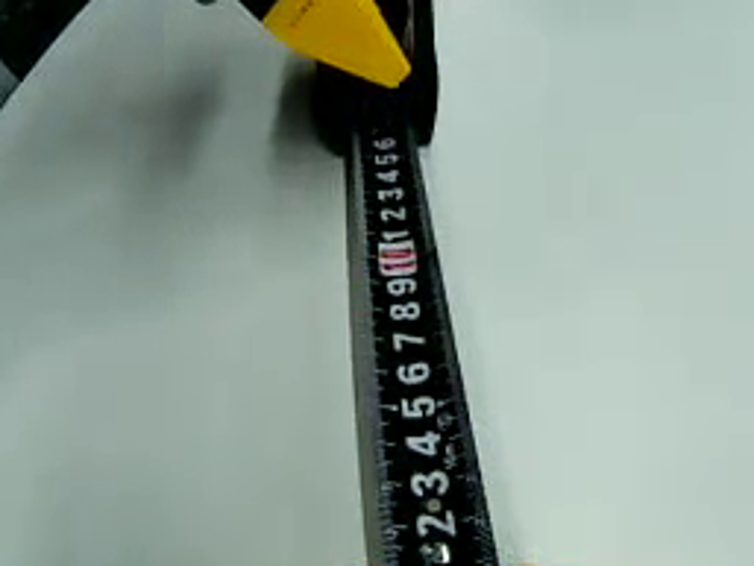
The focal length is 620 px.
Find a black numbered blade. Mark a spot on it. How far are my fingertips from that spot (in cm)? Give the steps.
Where the fingertips would meet: at (474, 551), depth ≈ 12.5 cm
Black numbered blade: at (435, 552), depth ≈ 11.3 cm
Ahead = object depth - fingertip depth = 11.3 - 12.5 = -1.2 cm
Right of the fingertips ≈ -0.8 cm
Down from the fingertips ≈ -0.6 cm
Total distance = sqrt(ahead^2 + right^2 + down^2) = sqrt((-1.2)^2 + (-0.8)^2 + (-0.6)^2) = 1.6 cm
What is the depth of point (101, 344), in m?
0.174
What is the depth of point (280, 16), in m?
0.181
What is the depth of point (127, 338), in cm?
17.6
